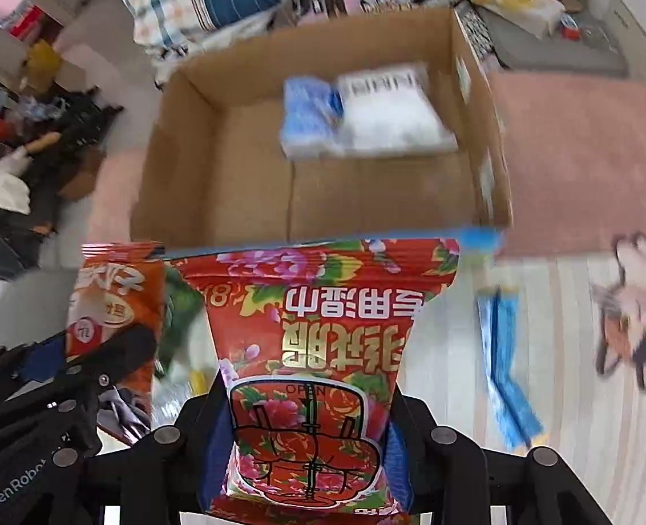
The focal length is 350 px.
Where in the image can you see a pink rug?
[609,158]

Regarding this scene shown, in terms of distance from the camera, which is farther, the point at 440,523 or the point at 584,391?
the point at 584,391

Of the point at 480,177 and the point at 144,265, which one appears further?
the point at 480,177

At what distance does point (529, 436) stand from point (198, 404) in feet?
1.001

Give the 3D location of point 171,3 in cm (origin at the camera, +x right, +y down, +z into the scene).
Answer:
(-44.1, -79.7, 78.0)

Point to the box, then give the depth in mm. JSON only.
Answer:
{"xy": [215, 164], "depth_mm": 432}

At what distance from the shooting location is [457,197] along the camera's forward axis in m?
0.337

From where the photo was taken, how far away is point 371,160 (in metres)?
0.373

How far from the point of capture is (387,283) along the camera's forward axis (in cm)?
8.7

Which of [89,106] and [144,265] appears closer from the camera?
[144,265]

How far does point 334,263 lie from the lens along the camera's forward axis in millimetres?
87

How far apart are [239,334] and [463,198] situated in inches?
12.09

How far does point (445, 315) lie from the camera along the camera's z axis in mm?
324

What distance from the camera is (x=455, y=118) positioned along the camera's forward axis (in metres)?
0.353

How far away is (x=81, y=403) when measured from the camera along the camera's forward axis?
3.62 inches

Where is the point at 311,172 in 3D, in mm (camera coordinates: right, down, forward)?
(-12, -101, 390)

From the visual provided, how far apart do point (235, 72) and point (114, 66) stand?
92.36 inches

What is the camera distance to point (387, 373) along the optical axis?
87 millimetres

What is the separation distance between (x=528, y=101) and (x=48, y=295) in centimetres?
74.9
